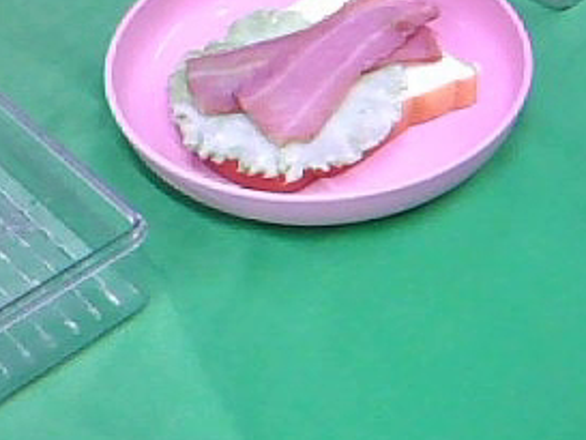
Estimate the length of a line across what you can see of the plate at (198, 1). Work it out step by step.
Actual size ≈ 20.7 cm
Edge pixels: (106, 78), (531, 78)
Apparent size = 531 - 106 = 425 px
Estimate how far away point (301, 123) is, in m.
0.490
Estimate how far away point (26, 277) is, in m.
0.471
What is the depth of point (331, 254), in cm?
48.1
